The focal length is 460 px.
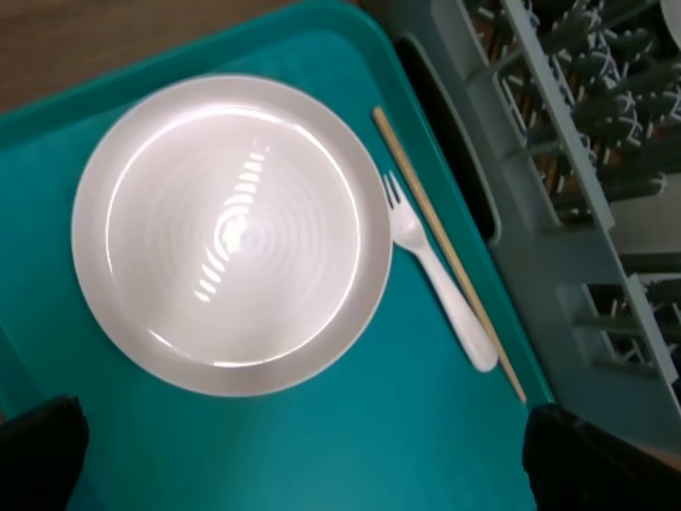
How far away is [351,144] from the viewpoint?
29.1 centimetres

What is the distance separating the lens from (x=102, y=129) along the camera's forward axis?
258 mm

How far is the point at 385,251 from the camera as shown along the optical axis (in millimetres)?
296

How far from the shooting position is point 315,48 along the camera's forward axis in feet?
1.00

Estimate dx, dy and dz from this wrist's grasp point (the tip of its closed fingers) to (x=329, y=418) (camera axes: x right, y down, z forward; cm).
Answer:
(0.1, 7.2, 20.6)

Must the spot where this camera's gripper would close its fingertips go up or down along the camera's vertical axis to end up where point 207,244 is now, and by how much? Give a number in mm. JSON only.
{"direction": "up", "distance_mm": 40}

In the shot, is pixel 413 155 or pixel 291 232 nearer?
pixel 291 232

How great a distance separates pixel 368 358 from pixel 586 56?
0.944ft

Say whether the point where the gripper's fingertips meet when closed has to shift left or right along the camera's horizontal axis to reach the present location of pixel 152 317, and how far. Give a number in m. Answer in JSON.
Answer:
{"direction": "left", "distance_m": 0.100}

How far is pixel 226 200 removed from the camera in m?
0.28

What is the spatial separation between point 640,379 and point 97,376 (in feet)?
1.05

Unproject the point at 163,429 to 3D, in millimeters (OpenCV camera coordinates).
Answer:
(-105, 103, 265)

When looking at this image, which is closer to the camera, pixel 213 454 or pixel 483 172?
pixel 213 454

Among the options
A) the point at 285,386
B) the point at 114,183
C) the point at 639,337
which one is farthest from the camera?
the point at 639,337

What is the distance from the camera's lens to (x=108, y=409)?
0.25 metres

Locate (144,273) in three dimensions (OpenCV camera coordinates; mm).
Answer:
(-113, 10, 257)

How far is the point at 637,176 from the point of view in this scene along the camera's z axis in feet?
1.13

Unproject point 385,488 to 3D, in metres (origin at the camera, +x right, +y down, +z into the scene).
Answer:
(0.030, 0.158, 0.313)

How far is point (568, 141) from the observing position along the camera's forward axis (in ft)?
0.82

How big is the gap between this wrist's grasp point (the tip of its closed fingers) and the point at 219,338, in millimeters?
189

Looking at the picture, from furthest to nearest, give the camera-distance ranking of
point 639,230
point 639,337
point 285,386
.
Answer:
1. point 639,230
2. point 639,337
3. point 285,386

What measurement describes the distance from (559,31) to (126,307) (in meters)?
0.35

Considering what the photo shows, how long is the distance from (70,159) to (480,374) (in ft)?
1.00

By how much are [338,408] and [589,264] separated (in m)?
0.17

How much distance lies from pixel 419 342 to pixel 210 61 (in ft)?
0.75

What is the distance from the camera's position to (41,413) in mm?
78

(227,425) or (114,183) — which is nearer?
(114,183)
